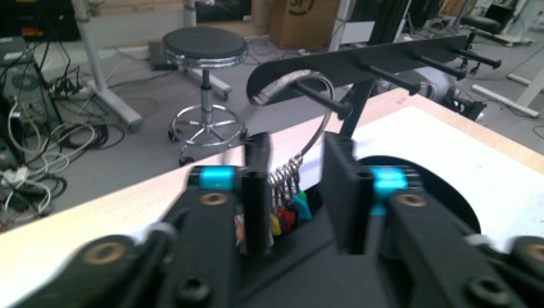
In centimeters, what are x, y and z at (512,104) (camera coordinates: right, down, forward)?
(187.3, -38.5, 215.2)

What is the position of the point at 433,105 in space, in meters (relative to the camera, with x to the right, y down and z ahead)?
(0.350, -0.105, 0.603)

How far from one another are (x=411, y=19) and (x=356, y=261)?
149.91 inches

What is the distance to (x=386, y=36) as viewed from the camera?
4.006 feet

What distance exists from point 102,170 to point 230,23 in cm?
184.7

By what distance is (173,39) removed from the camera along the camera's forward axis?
998mm

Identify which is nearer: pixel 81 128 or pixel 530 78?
pixel 81 128

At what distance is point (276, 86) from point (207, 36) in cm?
102.9

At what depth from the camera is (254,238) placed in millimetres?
90

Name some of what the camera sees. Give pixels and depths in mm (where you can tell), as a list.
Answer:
- key ring [321, 121]
- black rack [385, 60]: 201 mm

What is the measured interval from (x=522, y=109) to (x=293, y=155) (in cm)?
254.7

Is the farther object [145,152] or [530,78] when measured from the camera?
[530,78]

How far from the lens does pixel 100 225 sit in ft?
0.909

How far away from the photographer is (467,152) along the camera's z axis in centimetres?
45.6

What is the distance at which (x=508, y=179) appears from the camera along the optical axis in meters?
0.417

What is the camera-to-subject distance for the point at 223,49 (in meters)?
0.984

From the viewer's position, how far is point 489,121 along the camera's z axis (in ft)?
6.367
